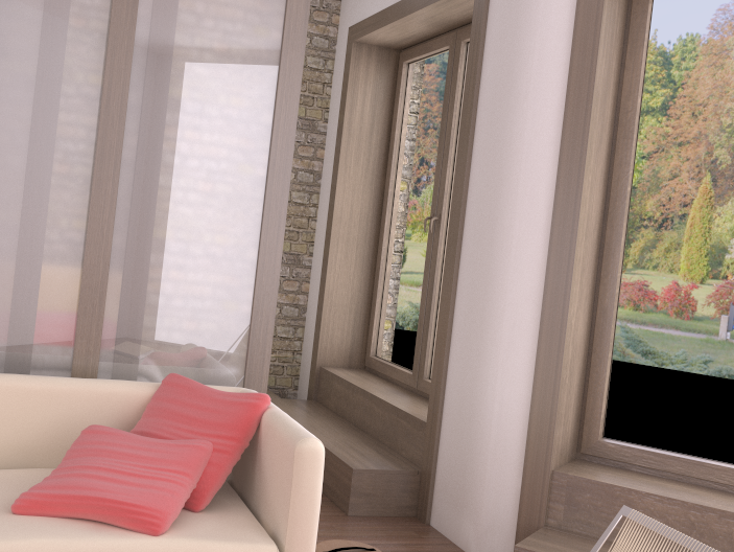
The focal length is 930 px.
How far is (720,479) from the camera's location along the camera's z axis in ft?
13.6

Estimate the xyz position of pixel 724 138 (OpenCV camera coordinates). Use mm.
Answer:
(1571, -607, 4169)

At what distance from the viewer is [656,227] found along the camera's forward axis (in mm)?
4295

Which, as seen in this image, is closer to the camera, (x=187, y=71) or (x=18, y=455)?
(x=18, y=455)

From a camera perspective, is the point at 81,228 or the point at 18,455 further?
the point at 81,228

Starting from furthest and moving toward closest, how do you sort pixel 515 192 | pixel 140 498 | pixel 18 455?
pixel 515 192 → pixel 18 455 → pixel 140 498

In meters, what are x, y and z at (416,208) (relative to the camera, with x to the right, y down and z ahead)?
(0.32, -0.44, 6.06)

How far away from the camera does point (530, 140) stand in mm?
4198

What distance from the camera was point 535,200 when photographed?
13.7ft

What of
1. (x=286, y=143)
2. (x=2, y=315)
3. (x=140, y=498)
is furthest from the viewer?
(x=286, y=143)

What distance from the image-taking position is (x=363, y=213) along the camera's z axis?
21.5 ft

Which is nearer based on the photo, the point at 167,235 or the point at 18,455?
the point at 18,455

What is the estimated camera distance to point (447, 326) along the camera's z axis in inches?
185

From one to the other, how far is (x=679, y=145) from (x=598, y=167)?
376 millimetres

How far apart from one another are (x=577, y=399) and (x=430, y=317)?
58.1 inches

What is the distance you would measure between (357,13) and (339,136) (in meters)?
0.88

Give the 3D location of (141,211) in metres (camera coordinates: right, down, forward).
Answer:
(-0.90, -0.26, 3.64)

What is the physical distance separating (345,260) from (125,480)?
12.4 feet

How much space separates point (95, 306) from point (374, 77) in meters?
3.46

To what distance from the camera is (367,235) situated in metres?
6.56

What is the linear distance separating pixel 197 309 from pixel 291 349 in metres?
3.16

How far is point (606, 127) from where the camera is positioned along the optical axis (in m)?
4.27

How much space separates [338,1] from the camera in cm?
681
